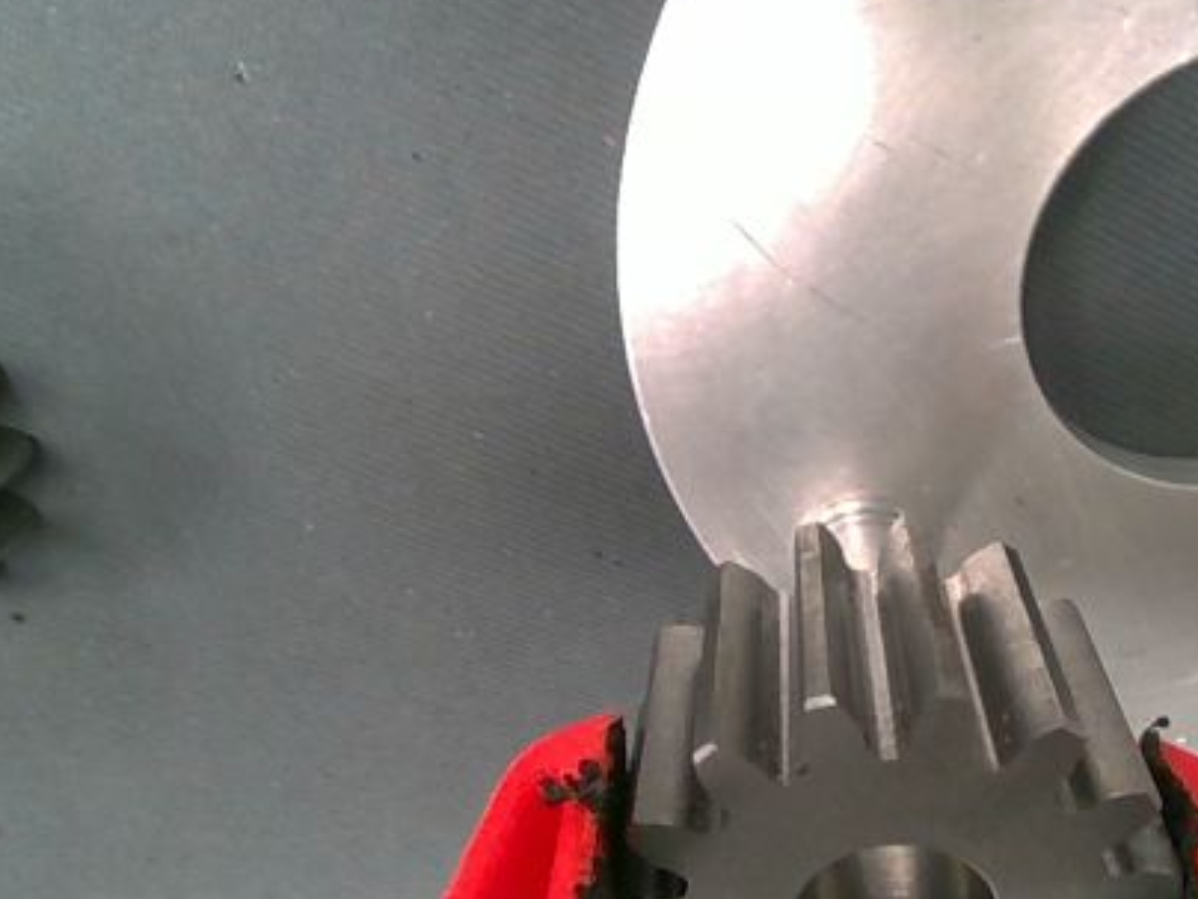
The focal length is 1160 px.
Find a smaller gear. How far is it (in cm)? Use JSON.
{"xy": [899, 826], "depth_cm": 8.0}
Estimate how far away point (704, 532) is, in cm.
14.1
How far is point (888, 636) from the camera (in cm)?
8.6
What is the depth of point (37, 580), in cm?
15.0
